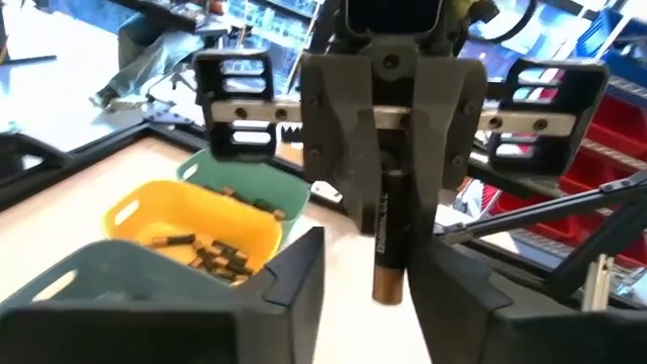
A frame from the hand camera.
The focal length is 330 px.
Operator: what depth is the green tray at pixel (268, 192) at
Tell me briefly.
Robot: Maybe 46.1 centimeters.
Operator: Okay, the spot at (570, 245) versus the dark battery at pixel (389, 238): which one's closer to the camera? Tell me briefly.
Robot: Looks like the dark battery at pixel (389, 238).
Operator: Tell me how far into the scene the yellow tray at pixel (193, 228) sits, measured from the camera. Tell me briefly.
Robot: 38.0 centimeters.
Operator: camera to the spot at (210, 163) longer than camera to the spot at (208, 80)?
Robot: Yes.
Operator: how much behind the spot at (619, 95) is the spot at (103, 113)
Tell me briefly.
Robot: Around 28.7 centimeters, I think.
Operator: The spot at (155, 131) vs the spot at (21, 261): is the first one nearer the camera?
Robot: No.
